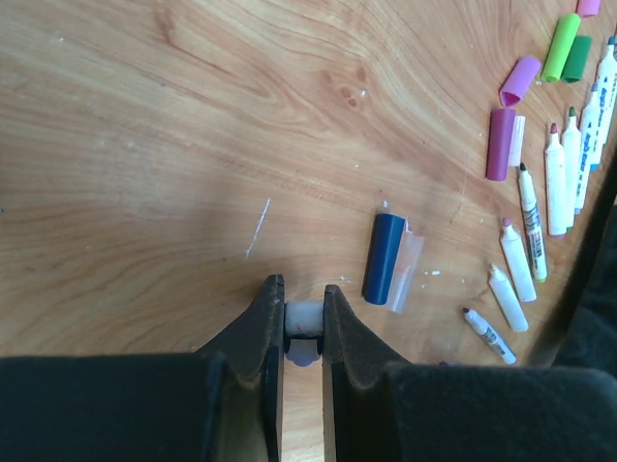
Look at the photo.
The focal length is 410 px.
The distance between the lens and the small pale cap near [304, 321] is 4.7 in.
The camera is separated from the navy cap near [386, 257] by 7.1 in.
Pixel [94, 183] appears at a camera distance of 4.1 in.
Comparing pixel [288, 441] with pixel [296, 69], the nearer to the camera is pixel [296, 69].
